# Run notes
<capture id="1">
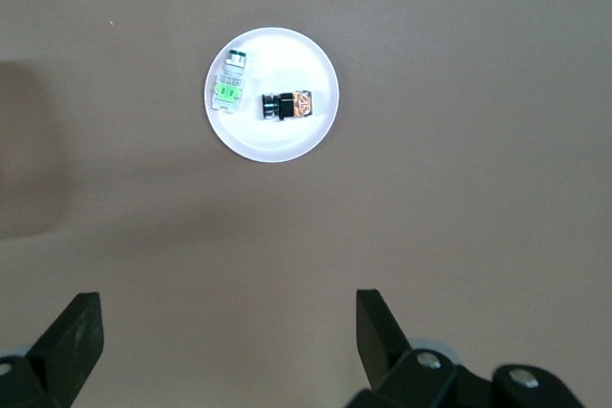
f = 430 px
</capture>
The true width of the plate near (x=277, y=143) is 7 in.
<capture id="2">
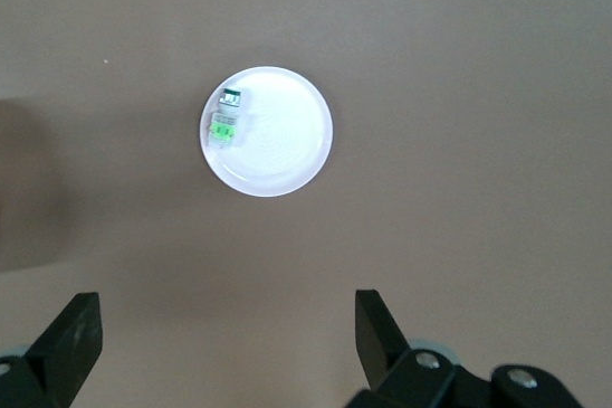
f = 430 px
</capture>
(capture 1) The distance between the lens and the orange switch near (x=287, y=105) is 23 in.
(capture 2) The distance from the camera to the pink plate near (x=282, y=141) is 25 in.
